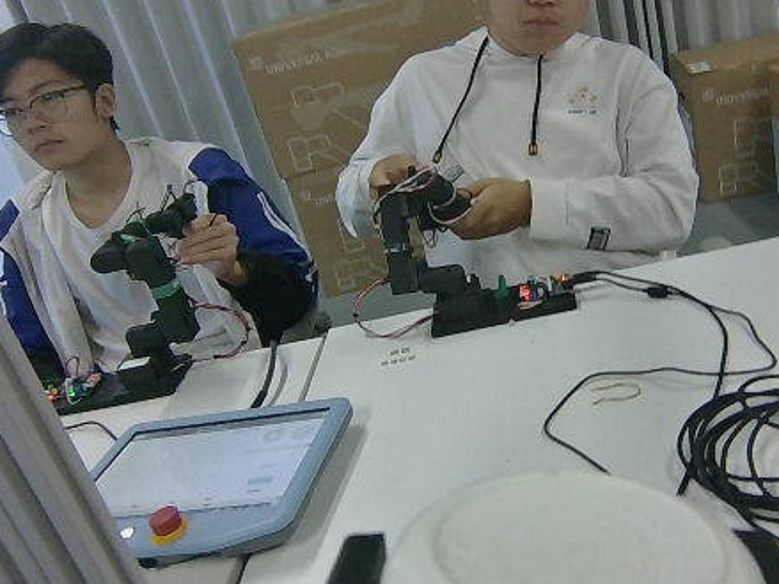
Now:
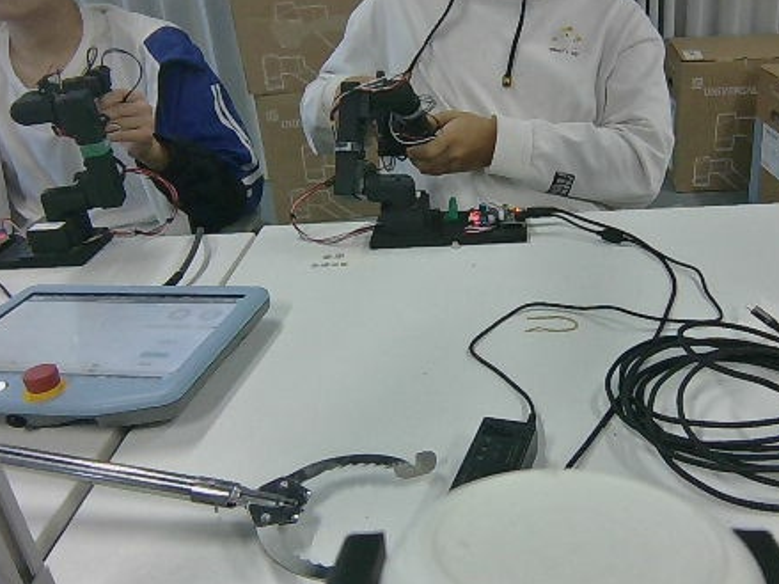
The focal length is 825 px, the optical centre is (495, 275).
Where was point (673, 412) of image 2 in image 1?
[745, 471]
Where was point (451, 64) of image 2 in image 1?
[478, 140]
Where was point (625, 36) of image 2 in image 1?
[637, 87]
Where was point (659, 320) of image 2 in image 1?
[717, 375]
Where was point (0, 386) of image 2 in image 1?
[129, 531]
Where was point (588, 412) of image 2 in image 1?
[666, 480]
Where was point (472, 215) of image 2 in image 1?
[522, 290]
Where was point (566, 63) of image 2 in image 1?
[586, 122]
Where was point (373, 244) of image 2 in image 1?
[434, 332]
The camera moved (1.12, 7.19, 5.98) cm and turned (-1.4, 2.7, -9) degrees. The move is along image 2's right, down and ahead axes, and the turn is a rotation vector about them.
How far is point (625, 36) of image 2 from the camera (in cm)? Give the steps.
Same point in image 1: (637, 87)
Lens distortion: small
Corrected for the turn = (637, 87) rotated by (1.4, -2.7, 9) degrees = (627, 89)
Disparity in y = 89 - 36 = 53 px
Pixels from centre = 89 - 275 = -186 px
Depth = (focal length * move down - pixels from centre * move ahead) / disparity = (825 * 7.19 - (-186) * 5.98) / 53 = (5931.75 - (-1112.28)) / 53 = 7044.03 / 53 = 132.9 cm
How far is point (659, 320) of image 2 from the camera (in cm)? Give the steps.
Same point in image 1: (717, 375)
Lens distortion: small
Corrected for the turn = (717, 375) rotated by (1.4, -2.7, 9) degrees = (659, 384)
Disparity in y = 384 - 320 = 64 px
Pixels from centre = 384 - 275 = 109 px
Depth = (focal length * move down - pixels from centre * move ahead) / disparity = (825 * 7.19 - 109 * 5.98) / 64 = (5931.75 - 651.82) / 64 = 5279.93 / 64 = 82.5 cm
